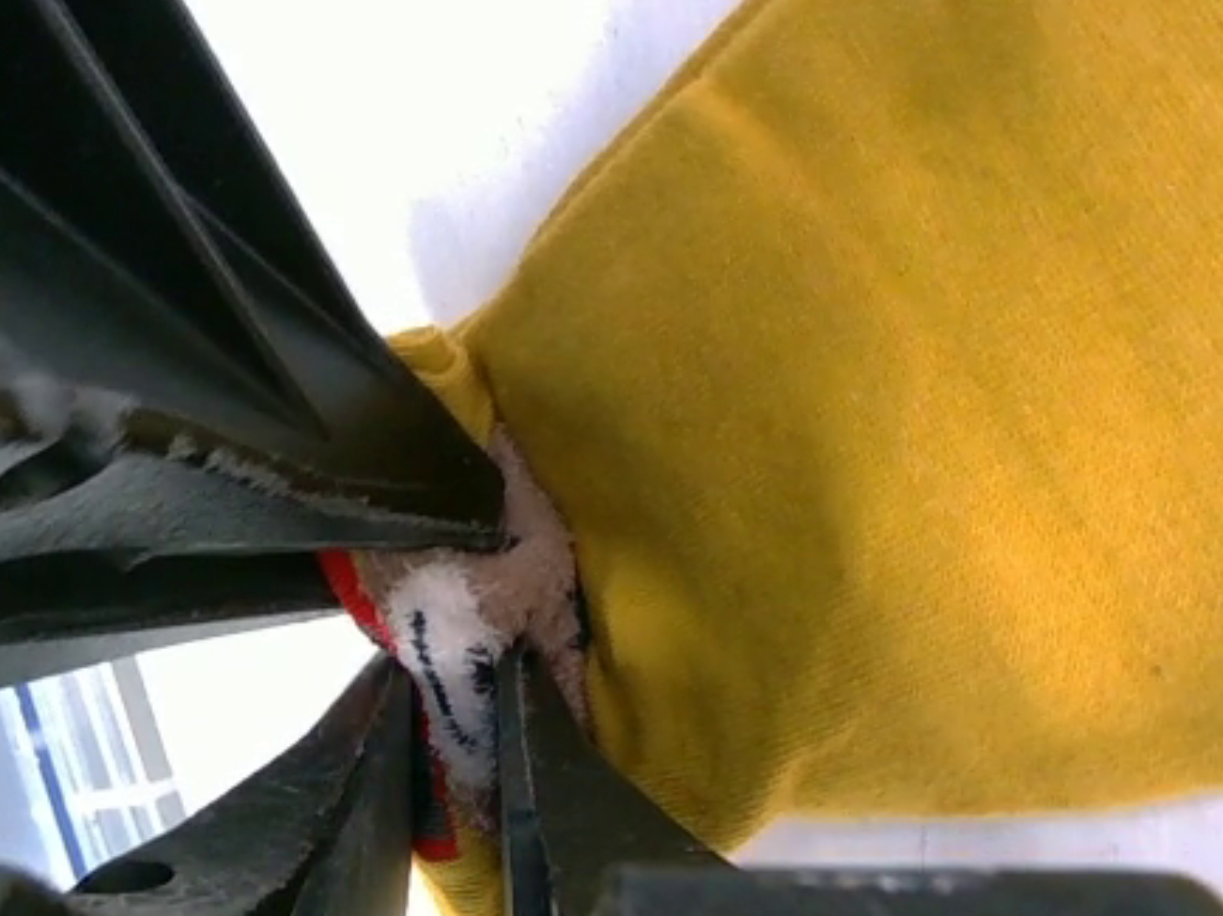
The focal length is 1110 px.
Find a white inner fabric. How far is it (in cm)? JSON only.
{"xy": [474, 624], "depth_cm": 12.9}
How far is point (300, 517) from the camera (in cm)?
10.5
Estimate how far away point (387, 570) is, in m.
0.13
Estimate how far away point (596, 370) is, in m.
0.13
